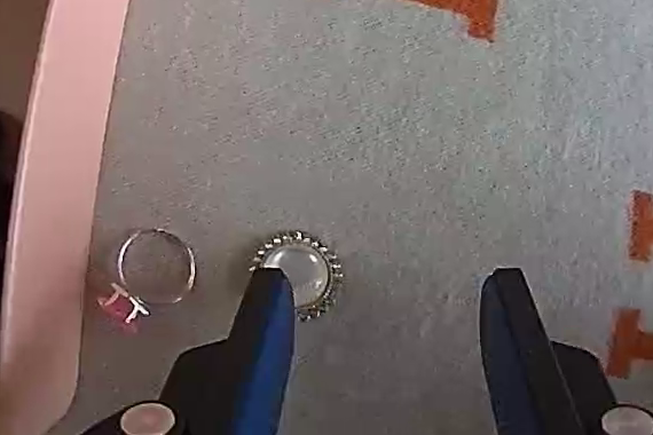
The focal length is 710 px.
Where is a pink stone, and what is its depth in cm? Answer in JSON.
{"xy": [152, 273], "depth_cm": 14.2}
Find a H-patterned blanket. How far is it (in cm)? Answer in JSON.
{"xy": [496, 141], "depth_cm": 16.0}
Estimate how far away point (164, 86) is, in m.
0.15
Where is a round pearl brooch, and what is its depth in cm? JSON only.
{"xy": [309, 269], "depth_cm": 14.7}
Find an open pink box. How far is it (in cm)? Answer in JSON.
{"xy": [107, 72], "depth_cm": 14.3}
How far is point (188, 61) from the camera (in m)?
0.15
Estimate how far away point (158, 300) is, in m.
0.14
